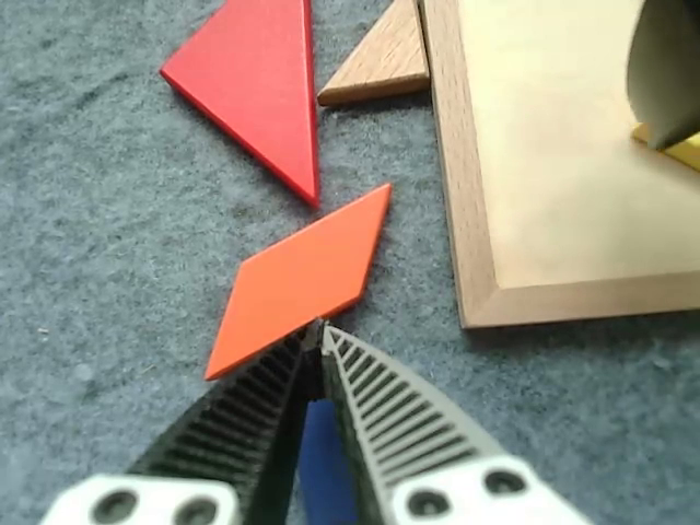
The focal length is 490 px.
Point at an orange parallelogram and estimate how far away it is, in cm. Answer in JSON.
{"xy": [310, 276], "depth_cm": 13.8}
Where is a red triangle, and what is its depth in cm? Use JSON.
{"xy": [244, 68], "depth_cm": 15.3}
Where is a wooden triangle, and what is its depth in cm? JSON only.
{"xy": [387, 65], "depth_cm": 14.9}
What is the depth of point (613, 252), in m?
0.137
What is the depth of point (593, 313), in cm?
13.0
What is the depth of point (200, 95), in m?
0.153
